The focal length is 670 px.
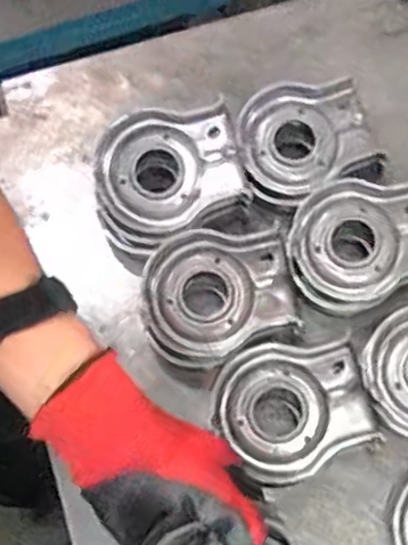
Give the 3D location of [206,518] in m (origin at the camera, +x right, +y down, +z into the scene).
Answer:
(0.002, 0.134, 0.362)

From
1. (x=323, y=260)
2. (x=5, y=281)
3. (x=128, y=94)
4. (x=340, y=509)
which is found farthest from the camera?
(x=128, y=94)

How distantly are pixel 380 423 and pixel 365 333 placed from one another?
0.288 ft

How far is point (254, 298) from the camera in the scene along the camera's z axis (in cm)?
56.0

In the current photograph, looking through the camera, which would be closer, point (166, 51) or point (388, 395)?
point (388, 395)

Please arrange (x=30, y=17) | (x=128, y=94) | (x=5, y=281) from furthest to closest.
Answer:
(x=30, y=17) → (x=128, y=94) → (x=5, y=281)

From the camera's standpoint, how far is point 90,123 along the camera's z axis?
26.15 inches

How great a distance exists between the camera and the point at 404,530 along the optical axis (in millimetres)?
497

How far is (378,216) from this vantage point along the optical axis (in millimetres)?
575

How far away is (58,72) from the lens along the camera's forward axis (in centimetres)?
69.2

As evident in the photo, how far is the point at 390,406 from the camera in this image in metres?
0.52

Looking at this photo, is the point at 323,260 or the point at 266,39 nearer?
the point at 323,260

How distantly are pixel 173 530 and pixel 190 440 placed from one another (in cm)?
5.8

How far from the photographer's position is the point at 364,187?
57.8 centimetres

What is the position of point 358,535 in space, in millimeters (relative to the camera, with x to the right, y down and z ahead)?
(121, 206, 514)

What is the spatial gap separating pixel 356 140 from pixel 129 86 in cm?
23.2

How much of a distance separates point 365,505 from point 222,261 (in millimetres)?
227

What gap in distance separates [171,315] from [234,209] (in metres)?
0.11

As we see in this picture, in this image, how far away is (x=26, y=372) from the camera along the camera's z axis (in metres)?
0.37

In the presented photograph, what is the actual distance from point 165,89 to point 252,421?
0.34 meters

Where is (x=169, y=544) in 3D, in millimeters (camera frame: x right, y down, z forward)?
(-20, 160, 390)

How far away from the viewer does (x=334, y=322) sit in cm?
57.4

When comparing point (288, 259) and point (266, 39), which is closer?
point (288, 259)
